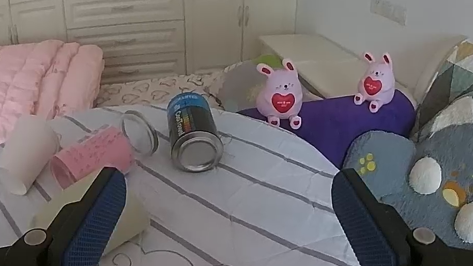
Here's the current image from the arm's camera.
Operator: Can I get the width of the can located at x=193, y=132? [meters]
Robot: About 0.062 m across.
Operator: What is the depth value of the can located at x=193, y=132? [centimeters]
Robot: I'd say 37.4 cm.
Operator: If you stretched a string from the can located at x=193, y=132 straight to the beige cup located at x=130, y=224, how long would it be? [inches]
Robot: They're about 5.5 in apart.
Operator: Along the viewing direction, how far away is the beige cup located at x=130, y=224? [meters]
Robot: That's 0.268 m.
